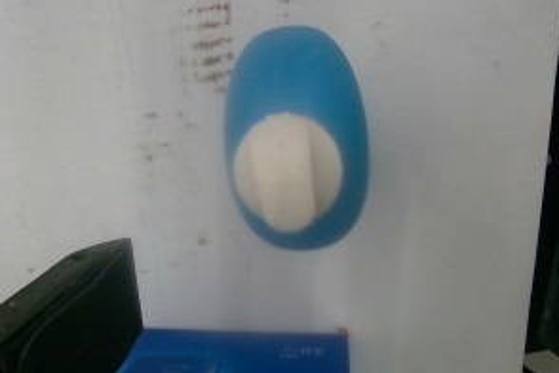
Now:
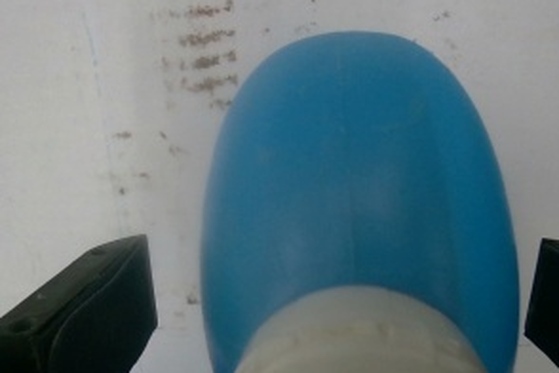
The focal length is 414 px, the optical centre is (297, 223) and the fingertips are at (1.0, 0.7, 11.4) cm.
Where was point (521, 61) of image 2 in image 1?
[431, 55]
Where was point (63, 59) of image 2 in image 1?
[107, 61]
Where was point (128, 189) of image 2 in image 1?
[154, 156]
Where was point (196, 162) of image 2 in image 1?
[206, 134]
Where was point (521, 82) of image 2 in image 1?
[433, 69]
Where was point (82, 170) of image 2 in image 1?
[119, 142]
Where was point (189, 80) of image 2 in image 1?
[199, 74]
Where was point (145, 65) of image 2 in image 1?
[168, 64]
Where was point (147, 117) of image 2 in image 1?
[168, 101]
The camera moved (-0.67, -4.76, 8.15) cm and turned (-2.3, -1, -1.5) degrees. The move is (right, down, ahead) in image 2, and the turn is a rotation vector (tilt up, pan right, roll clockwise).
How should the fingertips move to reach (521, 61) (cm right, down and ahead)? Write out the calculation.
Match in image 1: (431, 55)
Lens distortion: small
Corrected for the turn = (431, 55) rotated by (2.3, 1, 1.5) degrees = (446, 38)
Shift in x = 446 - 521 = -75 px
Pixels from centre = 446 - 297 = 149 px
Depth = (focal length × move right - pixels from centre × move ahead) / shift = (414 × (-0.67) - 149 × 8.15) / (-75) = (-277.38 - 1214.35) / (-75) = -1491.73 / (-75) = 19.9 cm
Right of the camera = (x - centre x) × depth / focal length = (521 - 297) × 19.9 / 414 = 10.8 cm
Down from the camera = (y - centre y) × depth / focal length = (61 - 223) × 19.9 / 414 = -7.8 cm
From the fingertips = (right, down, depth) - fingertips = (10.8, -7.8, 19.9) - (1.0, 0.7, 11.4) = (9.8, -8.5, 8.5) cm
Would closing now pinch that exact spot? no
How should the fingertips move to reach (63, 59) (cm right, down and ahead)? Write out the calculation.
Match in image 1: (107, 61)
Lens distortion: small
Corrected for the turn = (107, 61) rotated by (2.3, 1, 1.5) degrees = (117, 38)
Shift in x = 117 - 63 = 54 px
Pixels from centre = 117 - 297 = -180 px
Depth = (focal length × move right - pixels from centre × move ahead) / shift = (414 × (-0.67) - (-180) × 8.15) / 54 = (-277.38 - (-1467)) / 54 = 1189.62 / 54 = 22.0 cm
Right of the camera = (x - centre x) × depth / focal length = (63 - 297) × 22.0 / 414 = -12.4 cm
Down from the camera = (y - centre y) × depth / focal length = (59 - 223) × 22.0 / 414 = -8.7 cm
From the fingertips = (right, down, depth) - fingertips = (-12.4, -8.7, 22.0) - (1.0, 0.7, 11.4) = (-13.4, -9.4, 10.6) cm
Would closing now pinch that exact spot? no
